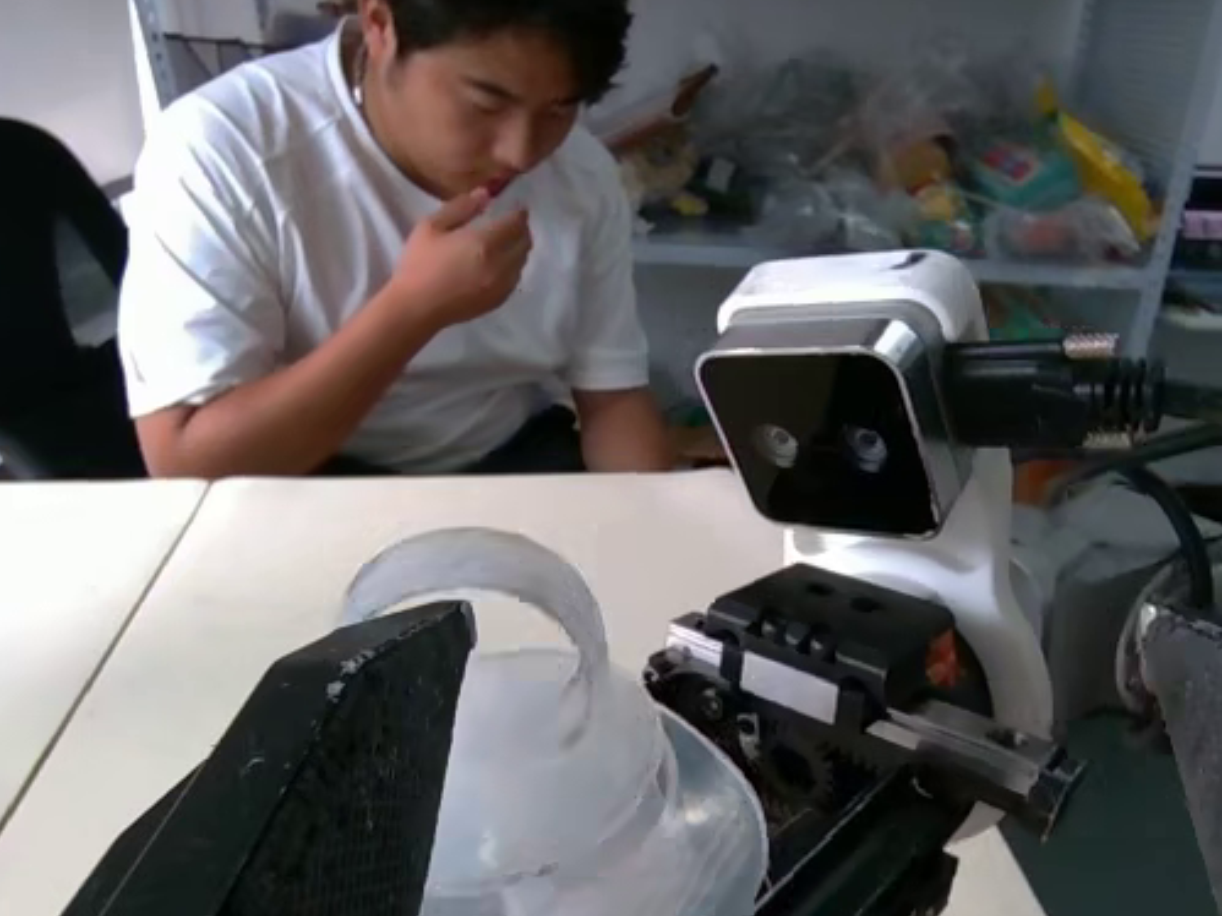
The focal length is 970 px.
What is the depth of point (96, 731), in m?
0.397
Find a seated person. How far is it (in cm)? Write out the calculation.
Location: (385, 224)
Edges: (131, 229), (631, 222)
Size in the image = √((631 − 131)² + (229 − 222)²) = 500 px
True size ≈ 45.0 cm
Distance from the camera = focal length × true size / size in the image = 970 × 45.0 / 500 = 87.3 cm
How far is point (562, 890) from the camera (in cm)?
11.5
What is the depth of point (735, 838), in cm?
12.9
